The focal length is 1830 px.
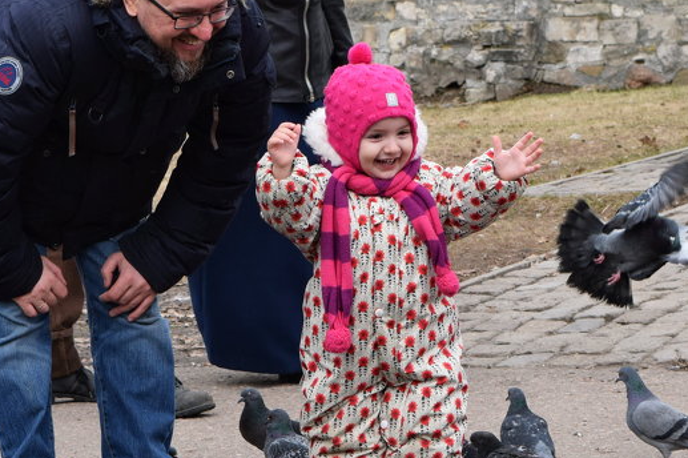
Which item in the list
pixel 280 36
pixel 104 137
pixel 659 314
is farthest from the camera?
pixel 659 314

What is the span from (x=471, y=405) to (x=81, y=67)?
99.5 inches

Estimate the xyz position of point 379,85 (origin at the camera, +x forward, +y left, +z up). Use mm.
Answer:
(4643, -91, 363)

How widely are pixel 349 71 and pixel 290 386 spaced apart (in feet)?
7.56

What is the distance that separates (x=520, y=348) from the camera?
7.25m

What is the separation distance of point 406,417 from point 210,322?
6.64 ft

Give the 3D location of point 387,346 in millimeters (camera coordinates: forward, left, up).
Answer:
(4735, -113, -302)

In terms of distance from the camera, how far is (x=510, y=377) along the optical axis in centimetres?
682

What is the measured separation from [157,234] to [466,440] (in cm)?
101

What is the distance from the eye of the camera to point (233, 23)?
438cm

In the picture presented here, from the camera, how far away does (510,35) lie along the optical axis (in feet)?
60.7

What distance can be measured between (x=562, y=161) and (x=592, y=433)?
7.20 m

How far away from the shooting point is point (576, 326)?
24.8ft

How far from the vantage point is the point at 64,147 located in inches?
178

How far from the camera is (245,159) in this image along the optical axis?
4777 mm

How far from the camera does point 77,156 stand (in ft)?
15.0

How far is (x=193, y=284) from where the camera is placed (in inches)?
265

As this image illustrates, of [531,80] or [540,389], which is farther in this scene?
[531,80]

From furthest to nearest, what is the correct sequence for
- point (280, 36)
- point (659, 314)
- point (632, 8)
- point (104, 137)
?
point (632, 8)
point (659, 314)
point (280, 36)
point (104, 137)

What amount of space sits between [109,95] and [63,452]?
201 cm

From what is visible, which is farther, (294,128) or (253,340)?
(253,340)

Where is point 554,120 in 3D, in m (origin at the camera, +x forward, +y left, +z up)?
(15.92, -1.83, 0.94)

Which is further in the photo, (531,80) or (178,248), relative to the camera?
(531,80)
